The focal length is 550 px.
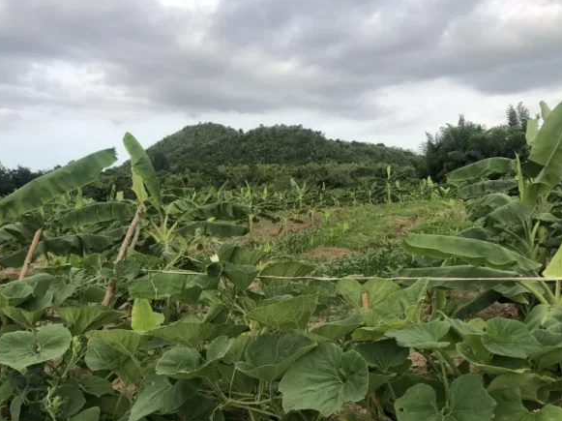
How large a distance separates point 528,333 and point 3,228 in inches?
163

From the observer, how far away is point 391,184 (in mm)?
18425

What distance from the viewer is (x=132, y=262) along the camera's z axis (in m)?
2.20

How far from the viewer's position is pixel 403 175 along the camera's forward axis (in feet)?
92.1

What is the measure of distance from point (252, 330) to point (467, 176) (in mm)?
4364

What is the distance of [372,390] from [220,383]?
0.49 meters

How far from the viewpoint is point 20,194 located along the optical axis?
3.94 metres

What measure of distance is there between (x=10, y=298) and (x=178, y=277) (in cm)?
58

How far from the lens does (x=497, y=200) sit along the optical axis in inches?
171

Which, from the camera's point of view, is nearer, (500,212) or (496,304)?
(500,212)

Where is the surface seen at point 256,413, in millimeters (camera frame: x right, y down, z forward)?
(-69, 583, 1556)

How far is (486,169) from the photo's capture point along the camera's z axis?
5.25m

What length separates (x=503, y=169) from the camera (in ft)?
17.1

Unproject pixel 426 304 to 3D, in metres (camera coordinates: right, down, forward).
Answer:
(1.07, 0.70, 4.10)

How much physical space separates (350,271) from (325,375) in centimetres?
502

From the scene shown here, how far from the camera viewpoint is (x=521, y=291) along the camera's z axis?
2.84 metres

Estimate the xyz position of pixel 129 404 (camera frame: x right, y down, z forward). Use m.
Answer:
(-0.52, 0.66, 1.82)

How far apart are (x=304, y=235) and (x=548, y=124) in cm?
546

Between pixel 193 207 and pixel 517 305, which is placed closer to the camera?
pixel 517 305

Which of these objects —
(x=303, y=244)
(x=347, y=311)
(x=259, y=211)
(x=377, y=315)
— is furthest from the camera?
(x=259, y=211)

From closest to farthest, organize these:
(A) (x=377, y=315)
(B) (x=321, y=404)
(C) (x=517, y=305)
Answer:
1. (B) (x=321, y=404)
2. (A) (x=377, y=315)
3. (C) (x=517, y=305)

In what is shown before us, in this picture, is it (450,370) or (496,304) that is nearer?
(450,370)

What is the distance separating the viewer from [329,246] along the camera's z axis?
28.8 ft
